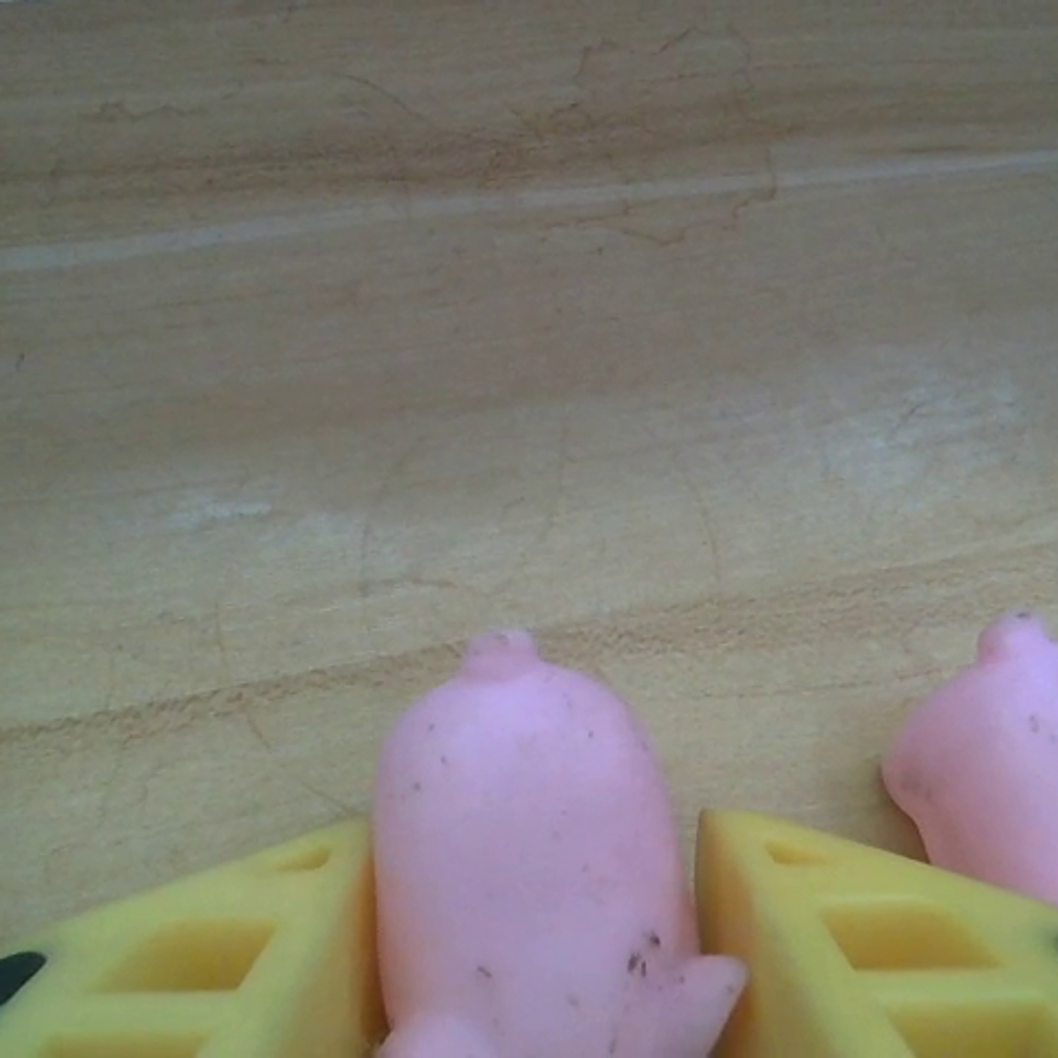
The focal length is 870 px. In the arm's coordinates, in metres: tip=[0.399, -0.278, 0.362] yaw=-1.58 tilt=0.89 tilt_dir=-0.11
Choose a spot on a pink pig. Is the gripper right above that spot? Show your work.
Pink pig: at (534, 904)
Spot straight below the gripper: (540, 855)
Offset right in the picture: about -0.003 m
Offset up in the picture: about -0.005 m
Picture right, in the arm's axes = (cos(yaw), sin(yaw)) = (cos(-1.58), sin(-1.58)) = (-0.009, -1.000)
Picture up, in the arm's axes = (-sin(yaw), cos(yaw)) = (1.000, -0.009)
Move = offset right * picture right + offset up * picture up = -0.003 * (-0.009, -1.000) + (-0.005) * (1.000, -0.009) = (-0.005, 0.003) m
New position = tip + move = (0.399, -0.278) + (-0.005, 0.003) = (0.394, -0.275) m
Distance to move = sqrt((-0.005)^2 + 0.003^2) = 0.006 m
Lined up (within 0.02 m)? 0.006 < 0.02, so yes
